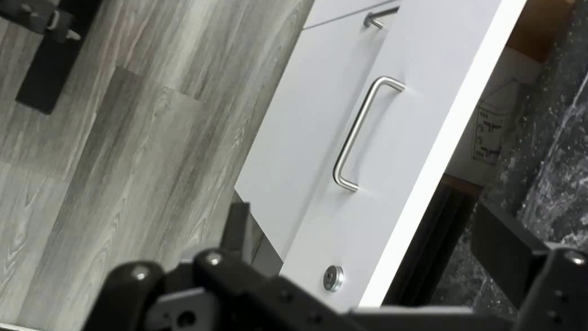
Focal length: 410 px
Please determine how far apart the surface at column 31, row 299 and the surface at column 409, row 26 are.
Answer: roughly 1.045 m
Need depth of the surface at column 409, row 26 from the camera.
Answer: roughly 0.428 m
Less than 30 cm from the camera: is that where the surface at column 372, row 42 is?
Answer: no
